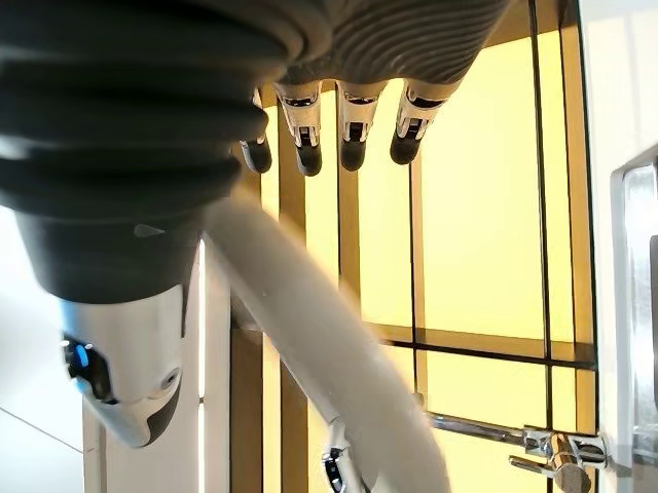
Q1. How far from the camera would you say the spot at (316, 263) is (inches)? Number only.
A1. 6.0

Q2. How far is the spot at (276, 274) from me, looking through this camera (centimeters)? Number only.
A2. 14.0

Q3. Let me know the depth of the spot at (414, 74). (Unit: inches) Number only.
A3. 3.5

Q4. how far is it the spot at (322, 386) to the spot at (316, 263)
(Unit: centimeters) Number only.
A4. 5.4

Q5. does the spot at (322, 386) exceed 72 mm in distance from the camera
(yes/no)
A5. yes

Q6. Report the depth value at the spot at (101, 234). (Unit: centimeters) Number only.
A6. 6.1

